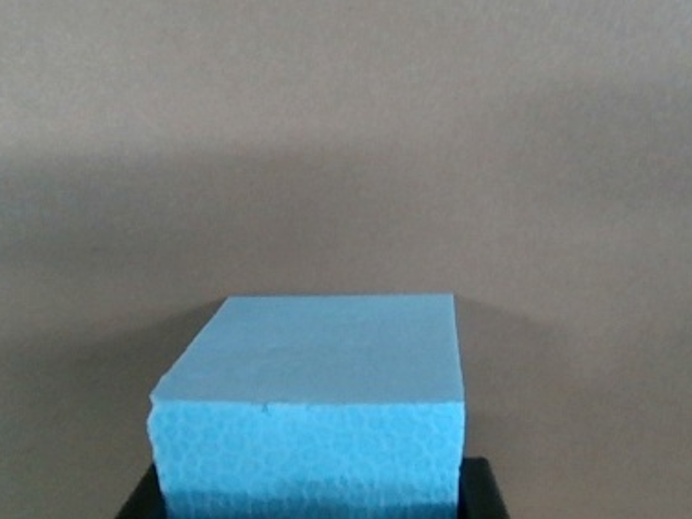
I need to know which of the blue block at (314, 497) and pixel (37, 354) is farther from the camera. Tell me briefly. It may not be in the frame, in which case answer "not visible". It would be pixel (37, 354).
